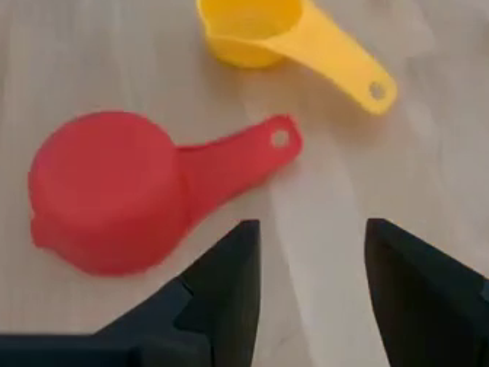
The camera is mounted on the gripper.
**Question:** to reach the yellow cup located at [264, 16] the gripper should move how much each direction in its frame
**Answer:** 1.2 cm left / 3.4 cm up / 21.9 cm forward

